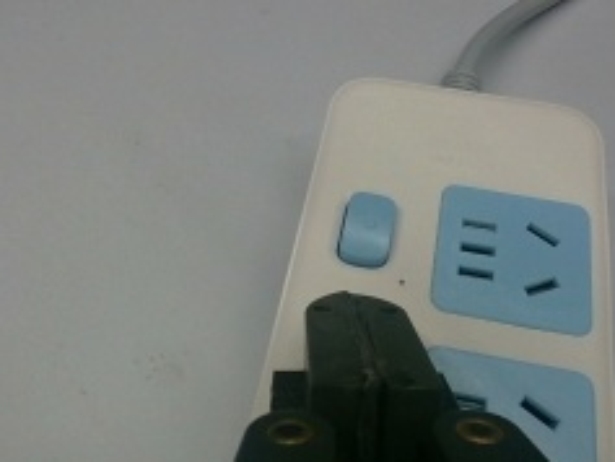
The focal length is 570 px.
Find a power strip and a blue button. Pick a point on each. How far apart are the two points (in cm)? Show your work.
Power strip: at (452, 227), depth ≈ 12.6 cm
Blue button: at (372, 208), depth ≈ 12.7 cm
Offset in the image plane ≈ 1.8 cm
Depth offset = 12.7 − 12.6 = 0.1 cm
Distance = √(offset in the image plane² + depth offset²) = √(1.8² + 0.1²) = 1.8 cm
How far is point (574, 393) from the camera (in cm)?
10.9
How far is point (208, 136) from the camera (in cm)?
18.0
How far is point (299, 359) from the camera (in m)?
0.095
